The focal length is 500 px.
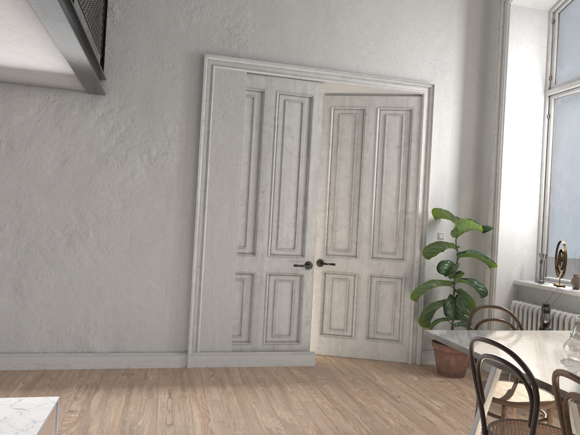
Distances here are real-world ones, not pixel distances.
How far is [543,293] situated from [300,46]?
3341 millimetres

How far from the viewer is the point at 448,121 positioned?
17.5 feet

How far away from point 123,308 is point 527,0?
4.94m

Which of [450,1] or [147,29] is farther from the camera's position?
[450,1]

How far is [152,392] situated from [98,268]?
1.25 metres

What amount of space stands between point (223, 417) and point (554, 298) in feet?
10.5

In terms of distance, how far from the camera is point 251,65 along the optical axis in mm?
4814

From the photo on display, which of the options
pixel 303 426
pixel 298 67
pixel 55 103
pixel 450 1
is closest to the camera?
pixel 303 426

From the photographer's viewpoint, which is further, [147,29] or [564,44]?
[564,44]

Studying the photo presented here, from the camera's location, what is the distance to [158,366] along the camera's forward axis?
461 cm

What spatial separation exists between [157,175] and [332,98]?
6.77 feet

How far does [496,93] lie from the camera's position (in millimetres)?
5157

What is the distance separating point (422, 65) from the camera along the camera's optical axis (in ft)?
17.2

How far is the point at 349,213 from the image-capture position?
539cm

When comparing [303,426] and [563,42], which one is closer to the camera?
[303,426]

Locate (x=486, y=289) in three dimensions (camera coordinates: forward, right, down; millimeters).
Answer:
(4789, 1877, 647)

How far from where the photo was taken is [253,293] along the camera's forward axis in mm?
4857

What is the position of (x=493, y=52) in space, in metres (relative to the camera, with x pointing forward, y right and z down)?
(5.31, 2.15, -1.78)

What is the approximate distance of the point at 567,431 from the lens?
1.88m

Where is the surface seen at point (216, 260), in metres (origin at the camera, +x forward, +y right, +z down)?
(4.76, -0.69, 0.36)

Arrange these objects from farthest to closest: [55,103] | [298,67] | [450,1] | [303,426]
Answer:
[450,1] → [298,67] → [55,103] → [303,426]

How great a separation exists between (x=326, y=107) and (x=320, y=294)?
2.02m

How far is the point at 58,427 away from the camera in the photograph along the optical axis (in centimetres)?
321
